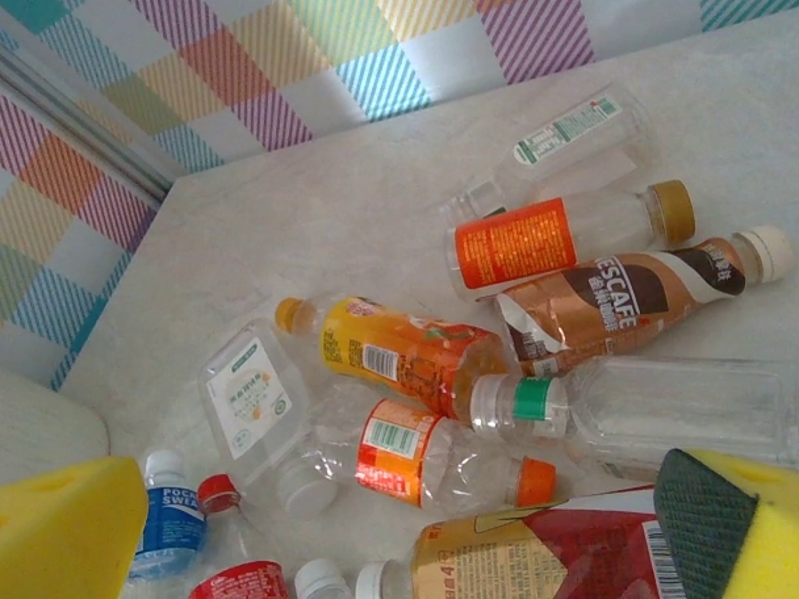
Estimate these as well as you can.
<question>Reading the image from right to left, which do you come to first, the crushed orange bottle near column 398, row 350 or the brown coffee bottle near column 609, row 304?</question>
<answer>the brown coffee bottle</answer>
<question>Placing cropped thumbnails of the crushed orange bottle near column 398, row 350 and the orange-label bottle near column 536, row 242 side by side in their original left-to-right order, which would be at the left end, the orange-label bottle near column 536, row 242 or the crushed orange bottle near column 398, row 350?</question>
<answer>the crushed orange bottle</answer>
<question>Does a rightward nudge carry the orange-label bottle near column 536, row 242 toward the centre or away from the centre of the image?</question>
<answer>away from the centre</answer>
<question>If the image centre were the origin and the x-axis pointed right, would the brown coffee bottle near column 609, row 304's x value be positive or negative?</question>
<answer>positive</answer>
